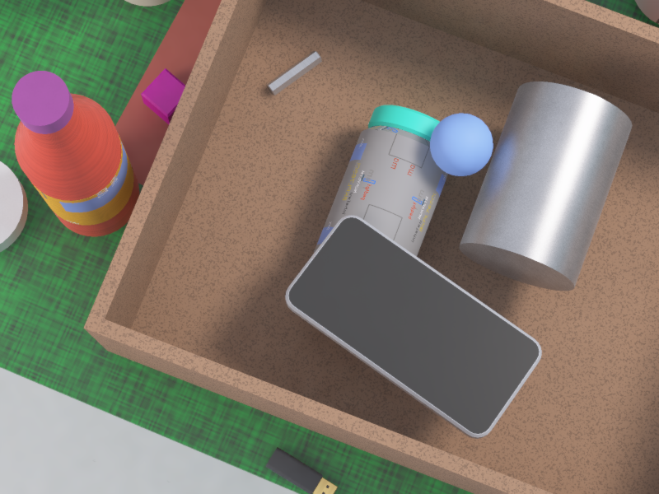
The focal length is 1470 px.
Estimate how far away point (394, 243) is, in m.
0.921
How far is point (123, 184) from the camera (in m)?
0.916
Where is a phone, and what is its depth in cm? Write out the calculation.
Location: (413, 326)
Edge pixels: (313, 254), (513, 396)
Span in pixels = sqrt((513 - 313)^2 + (396 - 254)^2) = 245 px
Actual span: about 15.1 cm
Depth = focal length * actual span / span in pixels = 1470 * 15.1 / 245 = 90.6 cm
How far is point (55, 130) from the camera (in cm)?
78.1
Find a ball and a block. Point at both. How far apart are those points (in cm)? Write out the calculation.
Ball: pixel (461, 144), depth: about 91.4 cm
Block: pixel (164, 95), depth: about 98.5 cm
Difference across the image: about 19.7 cm
Depth difference = 98.5 - 91.4 = 7.1 cm
Distance = sqrt(difference across the image^2 + depth difference^2) = sqrt(19.7^2 + 7.1^2) = 20.9 cm
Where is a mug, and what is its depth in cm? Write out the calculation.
Location: (546, 185)
Edge pixels: (512, 279), (580, 89)
Span in pixels = sqrt((580 - 512)^2 + (279 - 89)^2) = 202 px
Actual span: about 13.1 cm
Depth = focal length * actual span / span in pixels = 1470 * 13.1 / 202 = 95.3 cm
